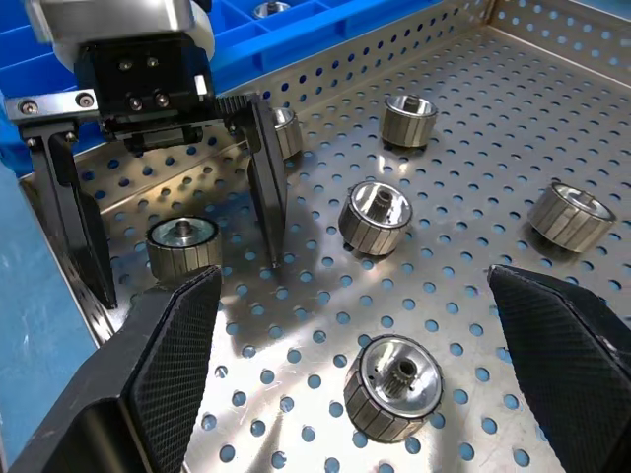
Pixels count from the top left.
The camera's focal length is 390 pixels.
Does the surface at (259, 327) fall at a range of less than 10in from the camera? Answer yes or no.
yes
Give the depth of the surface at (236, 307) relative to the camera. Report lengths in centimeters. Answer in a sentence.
The depth of the surface at (236, 307) is 19cm.
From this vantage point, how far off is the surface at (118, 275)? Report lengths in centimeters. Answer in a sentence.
The distance between the lens and the surface at (118, 275) is 20cm.
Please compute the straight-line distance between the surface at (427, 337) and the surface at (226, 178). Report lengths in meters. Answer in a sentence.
The Euclidean distance from the surface at (427, 337) to the surface at (226, 178) measures 0.15m.
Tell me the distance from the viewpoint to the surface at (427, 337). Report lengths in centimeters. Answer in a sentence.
The estimated depth of the surface at (427, 337) from the camera is 18cm.
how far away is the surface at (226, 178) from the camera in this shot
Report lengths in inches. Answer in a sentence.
In camera coordinates, the surface at (226, 178) has a depth of 10in.
